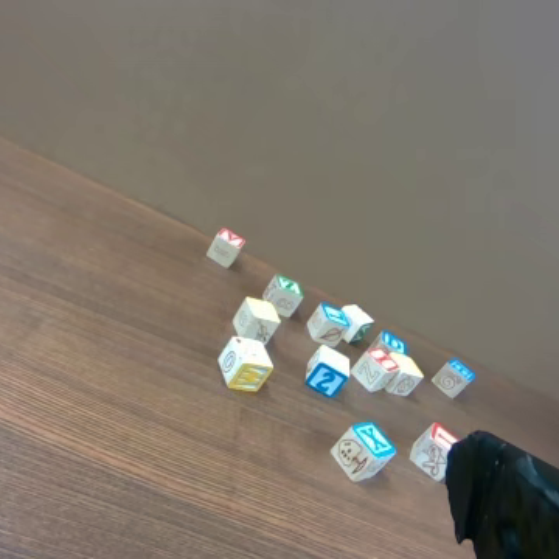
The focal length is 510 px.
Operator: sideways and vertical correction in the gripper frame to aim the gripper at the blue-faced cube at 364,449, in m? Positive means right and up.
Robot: 0.109, -0.204
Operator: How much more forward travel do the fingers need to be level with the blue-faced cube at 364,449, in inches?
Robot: 8.2
